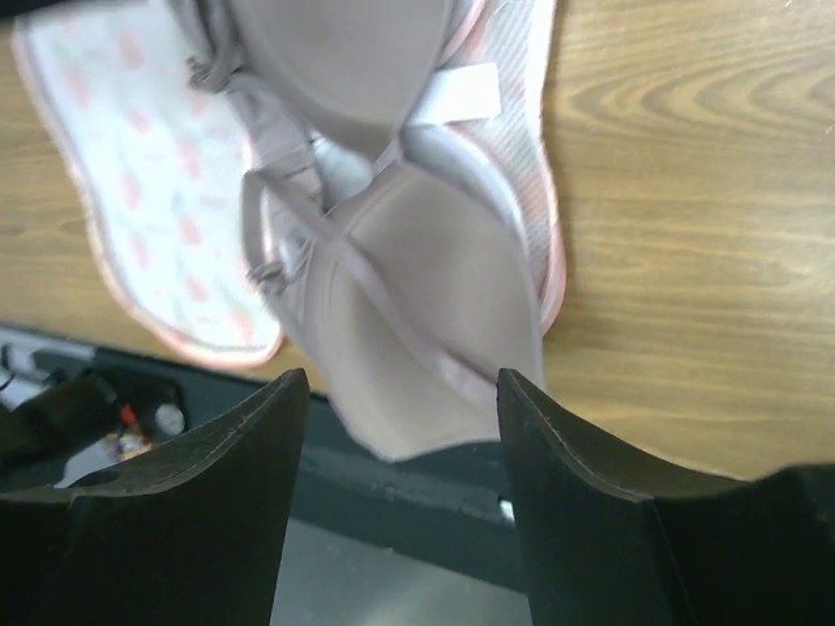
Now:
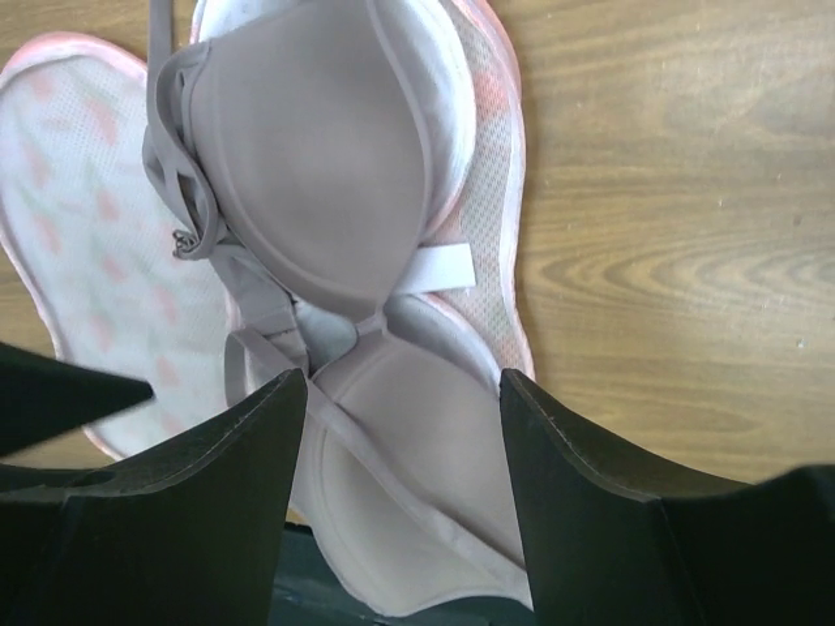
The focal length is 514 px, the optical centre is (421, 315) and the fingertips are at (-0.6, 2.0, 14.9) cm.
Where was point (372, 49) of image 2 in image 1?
out of view
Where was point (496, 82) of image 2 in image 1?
out of view
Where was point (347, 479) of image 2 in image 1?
[356, 316]
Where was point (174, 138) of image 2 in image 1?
out of view
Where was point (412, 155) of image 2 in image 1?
out of view
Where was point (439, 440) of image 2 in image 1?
[451, 279]
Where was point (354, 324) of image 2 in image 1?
[370, 162]
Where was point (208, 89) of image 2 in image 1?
out of view
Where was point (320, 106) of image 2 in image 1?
out of view
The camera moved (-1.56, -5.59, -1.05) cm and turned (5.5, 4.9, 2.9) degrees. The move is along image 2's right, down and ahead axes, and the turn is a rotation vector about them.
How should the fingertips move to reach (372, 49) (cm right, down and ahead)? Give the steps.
In image 1: out of view, so can't triangulate
Depth by eye ≈ 21.3 cm
Right of the camera ≈ -2.0 cm
Down from the camera ≈ -11.2 cm
From the fingertips = (right, down, depth) − fingertips = (-2.0, -11.2, 21.3) − (-0.6, 2.0, 14.9) = (-1.4, -13.2, 6.4) cm
Between the fingers? no
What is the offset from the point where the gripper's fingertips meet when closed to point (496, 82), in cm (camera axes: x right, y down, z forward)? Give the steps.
In image 1: out of view, so can't triangulate
Depth by eye ≈ 22.1 cm
Right of the camera = (x − centre x) × depth / focal length = (496 − 421) × 22.1 / 514 = 3.2 cm
Down from the camera = (y − centre y) × depth / focal length = (82 − 315) × 22.1 / 514 = -10.0 cm
From the fingertips = (right, down, depth) − fingertips = (3.2, -10.0, 22.1) − (-0.6, 2.0, 14.9) = (3.8, -12.0, 7.2) cm
Between the fingers? no
